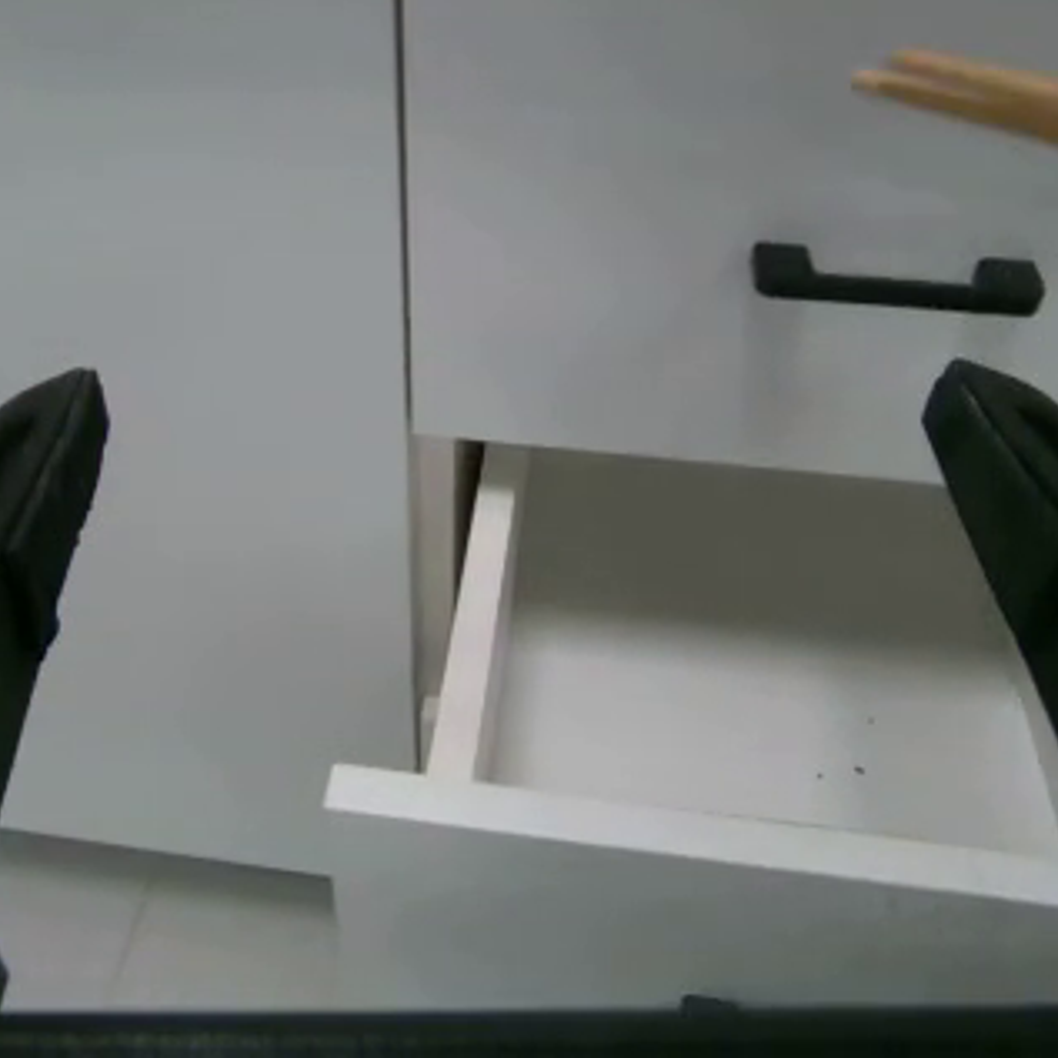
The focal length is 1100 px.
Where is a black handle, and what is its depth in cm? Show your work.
Location: (892, 282)
Endpoints: (751, 269), (1044, 289)
Span in the image = √((1044 - 751)² + (289 - 269)²) = 294 px
Actual span ≈ 10.5 cm
Distance = focal length × actual span / span in the image = 1100 × 10.5 / 294 = 39.3 cm
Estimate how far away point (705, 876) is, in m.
0.363
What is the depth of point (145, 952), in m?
0.816
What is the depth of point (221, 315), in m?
0.469
